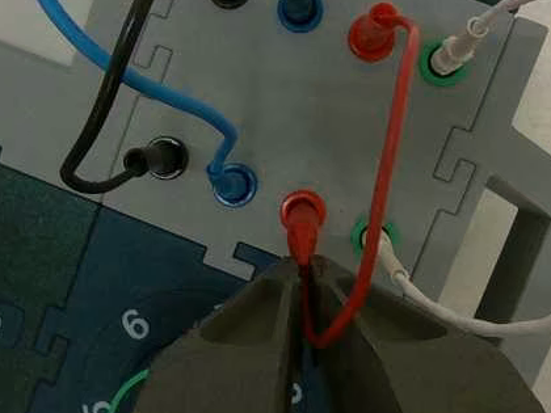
Is the gap between the camera and the point at (x=24, y=256) smaller than 0.29 m? Yes or no?
Yes
What is the distance between the camera and the point at (x=129, y=391)?
About 0.164 m
The point at (x=505, y=113) is how far from the camera?
About 0.165 m
i need the depth for the point at (x=42, y=312)
About 0.182 m
